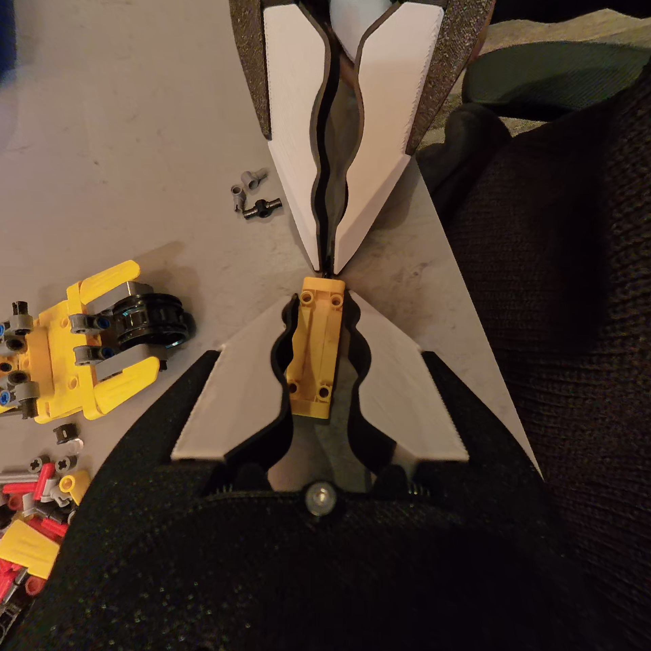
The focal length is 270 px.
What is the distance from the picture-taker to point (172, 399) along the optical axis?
77 millimetres

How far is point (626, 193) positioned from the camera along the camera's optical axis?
0.361 ft

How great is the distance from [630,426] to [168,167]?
0.907ft

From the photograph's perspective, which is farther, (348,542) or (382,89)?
(382,89)

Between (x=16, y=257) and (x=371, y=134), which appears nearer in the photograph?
(x=371, y=134)

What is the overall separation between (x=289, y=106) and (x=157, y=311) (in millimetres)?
108

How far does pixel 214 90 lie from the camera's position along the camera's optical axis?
191 millimetres

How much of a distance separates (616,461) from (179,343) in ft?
0.69

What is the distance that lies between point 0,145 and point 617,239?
0.36 meters

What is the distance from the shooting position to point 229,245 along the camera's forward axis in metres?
0.16

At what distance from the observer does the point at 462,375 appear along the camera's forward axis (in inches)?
5.61

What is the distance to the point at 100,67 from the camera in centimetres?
19.9

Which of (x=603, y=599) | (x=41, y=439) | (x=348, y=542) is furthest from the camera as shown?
(x=41, y=439)

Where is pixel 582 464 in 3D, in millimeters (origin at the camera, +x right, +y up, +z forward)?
(117, -63, 125)

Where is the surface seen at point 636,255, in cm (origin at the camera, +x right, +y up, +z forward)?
(12.0, 2.7, 10.5)

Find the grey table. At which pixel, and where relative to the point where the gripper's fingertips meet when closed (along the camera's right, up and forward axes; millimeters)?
(141, 123), offset (-126, 124, 34)

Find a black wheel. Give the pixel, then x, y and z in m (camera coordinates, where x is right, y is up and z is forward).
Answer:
(155, 322), at (-0.079, 0.001, 0.127)

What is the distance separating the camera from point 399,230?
0.16 meters

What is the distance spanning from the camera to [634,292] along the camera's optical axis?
10.5 cm
